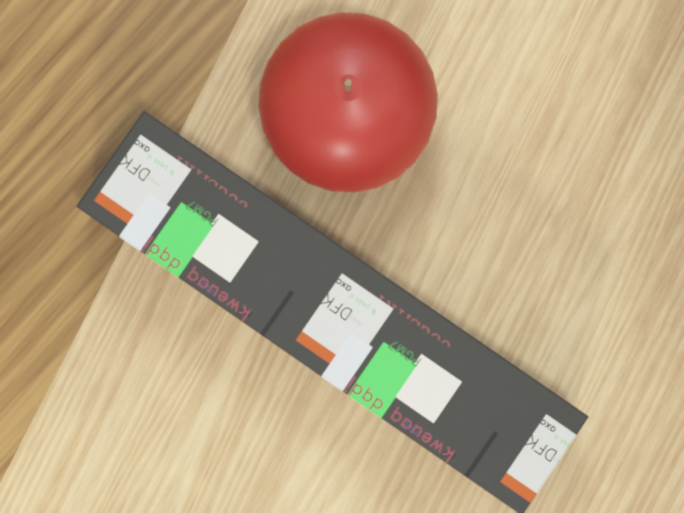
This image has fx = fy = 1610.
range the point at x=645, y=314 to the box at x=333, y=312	13.0 cm
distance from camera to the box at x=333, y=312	60.2 cm
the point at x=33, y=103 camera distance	64.7 cm
